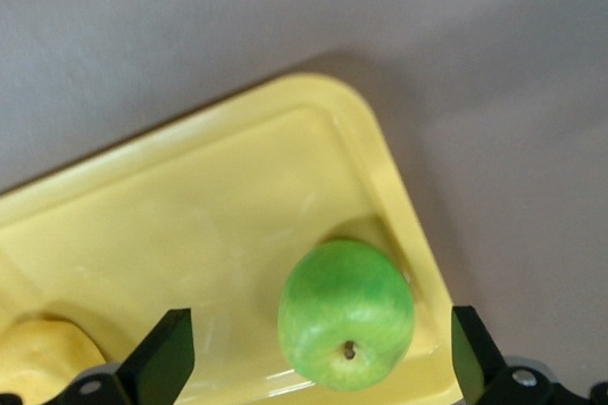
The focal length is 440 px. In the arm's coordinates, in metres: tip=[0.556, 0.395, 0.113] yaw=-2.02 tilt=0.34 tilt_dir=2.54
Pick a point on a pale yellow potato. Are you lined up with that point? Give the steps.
Pale yellow potato: pixel (39, 355)
Going straight down, the gripper lands at: (340, 173)
Offset right in the picture ≈ -0.209 m
Offset up in the picture ≈ -0.128 m
Picture right, in the arm's axes = (cos(yaw), sin(yaw)) = (cos(-2.02), sin(-2.02)) = (-0.434, -0.901)
Picture up, in the arm's axes = (-sin(yaw), cos(yaw)) = (0.901, -0.434)
Move = offset right * picture right + offset up * picture up = -0.209 * (-0.434, -0.901) + (-0.128) * (0.901, -0.434) = (-0.025, 0.244) m
Target = tip + move = (0.556, 0.395) + (-0.025, 0.244) = (0.531, 0.639) m
Length of the move = sqrt((-0.025)^2 + 0.244^2) = 0.245 m
Lined up (within 0.02 m)? 0.245 >= 0.02, so no
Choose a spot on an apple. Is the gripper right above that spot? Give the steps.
Apple: pixel (344, 306)
Going straight down, the gripper lands at: (340, 173)
Offset right in the picture ≈ 0.005 m
Offset up in the picture ≈ -0.047 m
Picture right, in the arm's axes = (cos(yaw), sin(yaw)) = (cos(-2.02), sin(-2.02)) = (-0.434, -0.901)
Picture up, in the arm's axes = (-sin(yaw), cos(yaw)) = (0.901, -0.434)
Move = offset right * picture right + offset up * picture up = 0.005 * (-0.434, -0.901) + (-0.047) * (0.901, -0.434) = (-0.045, 0.016) m
Target = tip + move = (0.556, 0.395) + (-0.045, 0.016) = (0.511, 0.411) m
Length of the move = sqrt((-0.045)^2 + 0.016^2) = 0.048 m
Lined up (within 0.02 m)? 0.048 >= 0.02, so no
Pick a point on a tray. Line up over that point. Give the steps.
Tray: pixel (196, 215)
Going straight down, the gripper lands at: (340, 173)
Offset right in the picture ≈ -0.093 m
Offset up in the picture ≈ -0.032 m
Picture right, in the arm's axes = (cos(yaw), sin(yaw)) = (cos(-2.02), sin(-2.02)) = (-0.434, -0.901)
Picture up, in the arm's axes = (-sin(yaw), cos(yaw)) = (0.901, -0.434)
Move = offset right * picture right + offset up * picture up = -0.093 * (-0.434, -0.901) + (-0.032) * (0.901, -0.434) = (0.012, 0.098) m
Target = tip + move = (0.556, 0.395) + (0.012, 0.098) = (0.568, 0.493) m
Length of the move = sqrt(0.012^2 + 0.098^2) = 0.099 m
Lined up before moving (within 0.02 m)? 0.099 >= 0.02, so no
